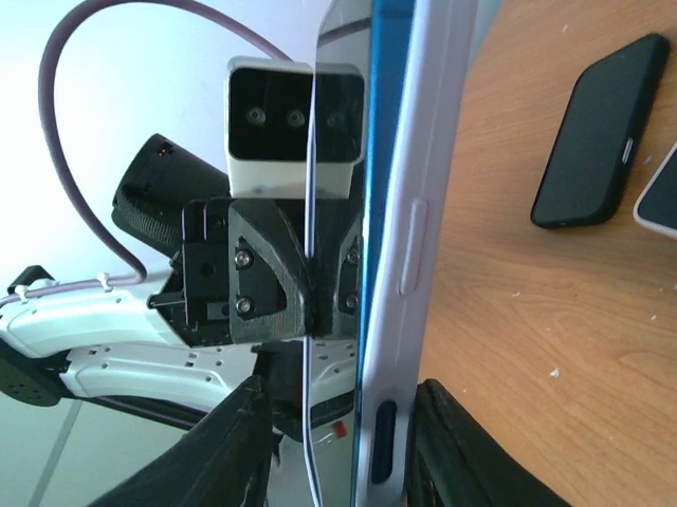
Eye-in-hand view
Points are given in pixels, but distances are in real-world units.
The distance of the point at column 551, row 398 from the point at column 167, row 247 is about eleven inches.
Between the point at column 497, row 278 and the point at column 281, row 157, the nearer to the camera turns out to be the point at column 281, row 157.
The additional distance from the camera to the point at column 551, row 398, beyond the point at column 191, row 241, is three inches.
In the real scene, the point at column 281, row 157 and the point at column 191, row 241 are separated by two inches, point to point.
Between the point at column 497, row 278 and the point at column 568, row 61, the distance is nine inches.
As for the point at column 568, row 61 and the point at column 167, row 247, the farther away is the point at column 568, row 61.
